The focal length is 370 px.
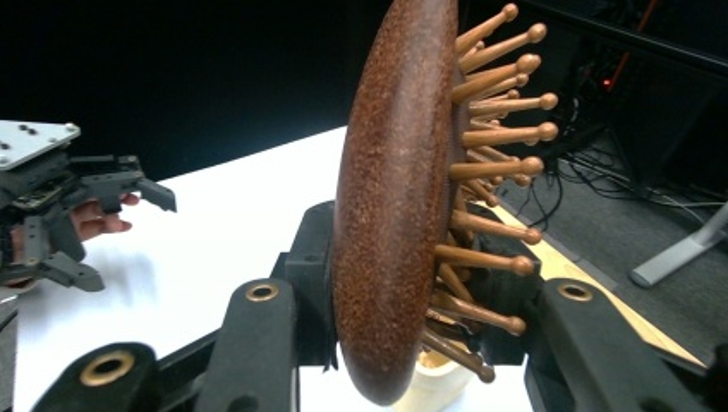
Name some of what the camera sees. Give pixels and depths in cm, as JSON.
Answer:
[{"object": "brush", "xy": [395, 198], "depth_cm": 5.8}]

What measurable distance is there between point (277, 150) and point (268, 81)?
425mm

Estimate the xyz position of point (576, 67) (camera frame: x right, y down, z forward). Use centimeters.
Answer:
(83.9, -54.4, 146.3)

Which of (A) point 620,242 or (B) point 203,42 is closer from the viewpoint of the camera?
(B) point 203,42

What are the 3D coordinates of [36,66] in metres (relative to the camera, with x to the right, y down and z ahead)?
(-0.588, -0.251, 0.668)

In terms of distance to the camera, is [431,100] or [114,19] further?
[114,19]

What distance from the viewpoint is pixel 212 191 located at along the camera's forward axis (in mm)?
542

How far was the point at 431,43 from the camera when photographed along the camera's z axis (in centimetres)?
5.9

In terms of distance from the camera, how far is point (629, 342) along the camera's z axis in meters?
0.055

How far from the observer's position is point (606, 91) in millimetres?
1737

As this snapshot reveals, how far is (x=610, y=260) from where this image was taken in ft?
4.477

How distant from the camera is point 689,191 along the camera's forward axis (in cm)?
165.3

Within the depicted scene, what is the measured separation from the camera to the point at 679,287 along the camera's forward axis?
128.5 centimetres

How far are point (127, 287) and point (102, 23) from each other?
0.557 metres

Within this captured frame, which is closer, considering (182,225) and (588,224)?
(182,225)

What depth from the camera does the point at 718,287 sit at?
128.9cm

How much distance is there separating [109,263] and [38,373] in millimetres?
129

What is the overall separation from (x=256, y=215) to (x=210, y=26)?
1.759 ft
